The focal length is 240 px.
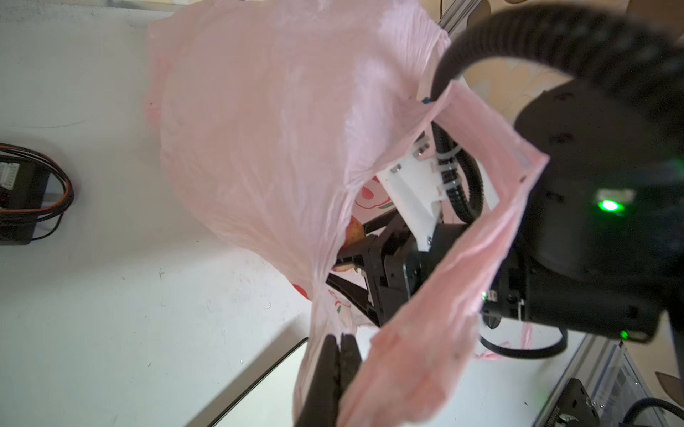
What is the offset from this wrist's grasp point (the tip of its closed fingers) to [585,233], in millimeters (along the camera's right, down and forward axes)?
(87, -44, -10)

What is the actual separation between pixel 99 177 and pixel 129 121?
0.066 meters

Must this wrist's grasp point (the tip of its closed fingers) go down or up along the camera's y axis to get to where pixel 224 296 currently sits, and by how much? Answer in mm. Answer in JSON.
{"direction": "down", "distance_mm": 30}

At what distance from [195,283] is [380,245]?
0.661 feet

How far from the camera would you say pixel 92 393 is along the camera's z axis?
7.52 inches

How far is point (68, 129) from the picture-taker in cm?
23.5

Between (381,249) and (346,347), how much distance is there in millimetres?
71

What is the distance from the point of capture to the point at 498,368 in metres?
0.362

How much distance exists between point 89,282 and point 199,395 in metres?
0.135

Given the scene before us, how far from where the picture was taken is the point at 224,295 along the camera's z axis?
9.73 inches

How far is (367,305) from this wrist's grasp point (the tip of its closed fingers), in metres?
0.089

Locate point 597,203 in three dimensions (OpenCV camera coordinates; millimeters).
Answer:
(83, -3, 77)

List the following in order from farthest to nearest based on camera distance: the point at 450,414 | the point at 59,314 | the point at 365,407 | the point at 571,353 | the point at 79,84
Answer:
the point at 571,353 → the point at 450,414 → the point at 79,84 → the point at 59,314 → the point at 365,407

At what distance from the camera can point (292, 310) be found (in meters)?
0.269

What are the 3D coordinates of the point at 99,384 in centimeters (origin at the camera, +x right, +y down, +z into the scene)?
(-19.8, 13.1, 19.4)

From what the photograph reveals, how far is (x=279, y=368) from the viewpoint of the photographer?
23.4cm

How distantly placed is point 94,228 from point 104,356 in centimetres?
10.6

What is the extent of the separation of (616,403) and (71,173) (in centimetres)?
88.3

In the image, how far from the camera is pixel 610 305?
10.4cm

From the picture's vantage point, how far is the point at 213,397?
22.0cm

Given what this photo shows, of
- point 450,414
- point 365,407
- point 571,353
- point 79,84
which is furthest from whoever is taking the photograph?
point 571,353

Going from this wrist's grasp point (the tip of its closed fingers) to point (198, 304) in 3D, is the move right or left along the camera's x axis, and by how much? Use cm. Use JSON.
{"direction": "left", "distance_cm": 14.1}

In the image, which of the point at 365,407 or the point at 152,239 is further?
the point at 152,239

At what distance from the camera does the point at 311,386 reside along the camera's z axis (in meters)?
0.068

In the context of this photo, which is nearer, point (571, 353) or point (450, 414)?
point (450, 414)

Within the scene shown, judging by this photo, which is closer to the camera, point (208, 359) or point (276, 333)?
point (208, 359)

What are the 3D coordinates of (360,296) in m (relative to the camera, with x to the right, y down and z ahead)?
(0.015, 0.063, 0.192)
